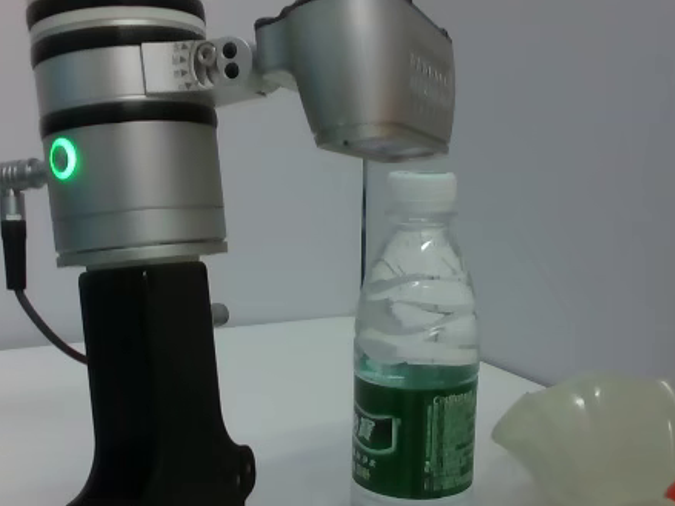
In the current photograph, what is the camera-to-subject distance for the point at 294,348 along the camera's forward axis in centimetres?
81.6

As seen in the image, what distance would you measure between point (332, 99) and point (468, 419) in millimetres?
216

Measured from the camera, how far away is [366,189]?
0.931 metres

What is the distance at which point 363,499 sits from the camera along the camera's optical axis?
44.1 cm

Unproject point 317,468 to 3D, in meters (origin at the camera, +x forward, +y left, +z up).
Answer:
(0.542, 0.012, -0.127)

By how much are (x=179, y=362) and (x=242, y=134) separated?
24.32 inches

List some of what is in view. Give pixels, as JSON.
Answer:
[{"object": "clear water bottle", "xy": [417, 374]}]

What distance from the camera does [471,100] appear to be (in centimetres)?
77.5

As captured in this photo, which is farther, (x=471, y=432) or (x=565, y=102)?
(x=565, y=102)

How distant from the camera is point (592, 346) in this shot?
0.668 meters

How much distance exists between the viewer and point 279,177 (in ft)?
2.929

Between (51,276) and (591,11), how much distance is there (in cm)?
49.0

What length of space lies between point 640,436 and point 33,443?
360mm

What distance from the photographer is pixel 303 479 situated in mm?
526

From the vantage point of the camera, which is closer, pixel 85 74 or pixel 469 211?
pixel 85 74

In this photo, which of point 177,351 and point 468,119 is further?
point 468,119

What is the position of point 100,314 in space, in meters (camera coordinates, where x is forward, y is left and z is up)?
(0.270, 0.069, -0.018)

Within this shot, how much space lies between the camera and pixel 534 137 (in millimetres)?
710
